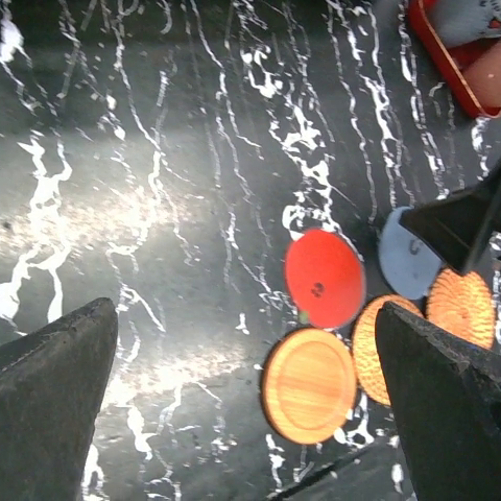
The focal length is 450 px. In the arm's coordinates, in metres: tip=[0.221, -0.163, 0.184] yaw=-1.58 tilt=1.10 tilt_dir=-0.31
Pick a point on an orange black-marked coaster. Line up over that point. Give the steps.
Orange black-marked coaster: pixel (460, 312)
Spot straight below the gripper: (112, 312)
Offset right in the image ≈ 0.350 m
Offset up in the image ≈ 0.005 m
Image right, in the arm's axes = (cos(yaw), sin(yaw)) = (cos(-1.58), sin(-1.58)) = (-0.009, -1.000)
Image up, in the arm's axes = (-sin(yaw), cos(yaw)) = (1.000, -0.009)
Move = offset right · image right + offset up · image up = 0.350 · (-0.009, -1.000) + 0.005 · (1.000, -0.009) = (0.002, -0.350) m
Target = tip + move = (0.221, -0.163) + (0.002, -0.350) = (0.223, -0.513) m
Distance to move = √(0.002² + (-0.350)²) = 0.350 m
Lined up already (within 0.02 m)? 0.350 ≥ 0.02, so no
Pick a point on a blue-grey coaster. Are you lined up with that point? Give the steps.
Blue-grey coaster: pixel (408, 260)
Spot straight below the gripper: (112, 312)
Offset right in the image ≈ 0.279 m
Offset up in the image ≈ 0.055 m
Image right, in the arm's axes = (cos(yaw), sin(yaw)) = (cos(-1.58), sin(-1.58)) = (-0.009, -1.000)
Image up, in the arm's axes = (-sin(yaw), cos(yaw)) = (1.000, -0.009)
Move = offset right · image right + offset up · image up = 0.279 · (-0.009, -1.000) + 0.055 · (1.000, -0.009) = (0.052, -0.279) m
Target = tip + move = (0.221, -0.163) + (0.052, -0.279) = (0.273, -0.442) m
Distance to move = √(0.052² + (-0.279)²) = 0.284 m
Lined up (within 0.02 m)? 0.284 ≥ 0.02, so no
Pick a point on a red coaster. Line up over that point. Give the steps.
Red coaster: pixel (323, 265)
Spot straight below the gripper: (112, 312)
Offset right in the image ≈ 0.174 m
Offset up in the image ≈ 0.043 m
Image right, in the arm's axes = (cos(yaw), sin(yaw)) = (cos(-1.58), sin(-1.58)) = (-0.009, -1.000)
Image up, in the arm's axes = (-sin(yaw), cos(yaw)) = (1.000, -0.009)
Move = offset right · image right + offset up · image up = 0.174 · (-0.009, -1.000) + 0.043 · (1.000, -0.009) = (0.041, -0.174) m
Target = tip + move = (0.221, -0.163) + (0.041, -0.174) = (0.262, -0.337) m
Distance to move = √(0.041² + (-0.174)²) = 0.179 m
Lined up already (within 0.02 m)? 0.179 ≥ 0.02, so no
